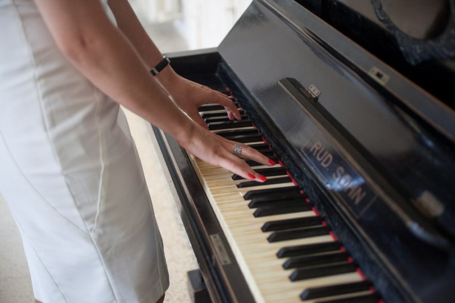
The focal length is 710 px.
### How long is the black piano key at (335, 290) physically, in millimeters?
close to 90 mm

### Quick one: depth of the piano name plate, in millimeters?
The camera is 982 mm from the piano name plate.

